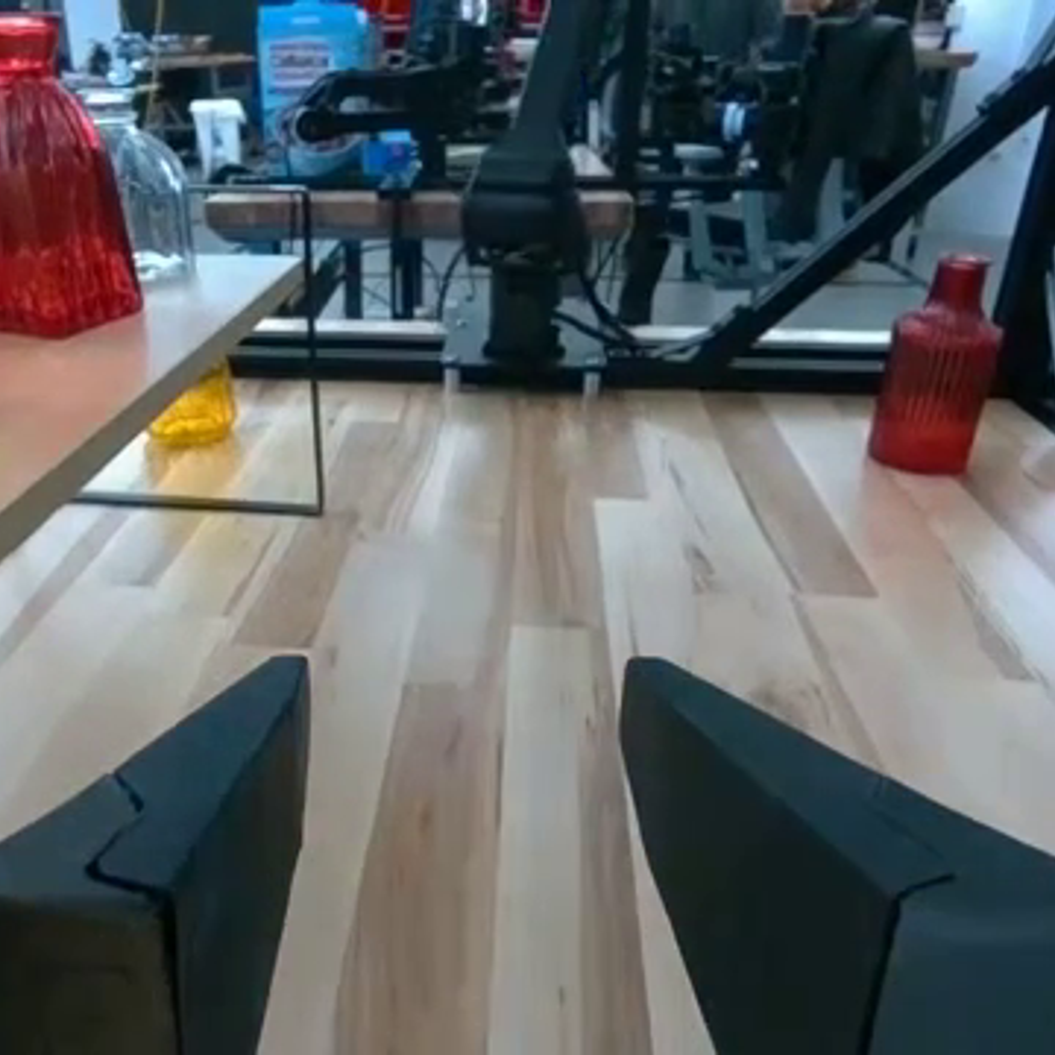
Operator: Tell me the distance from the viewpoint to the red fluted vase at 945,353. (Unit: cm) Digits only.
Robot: 55.7
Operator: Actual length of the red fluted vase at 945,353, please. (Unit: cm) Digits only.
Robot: 12.8
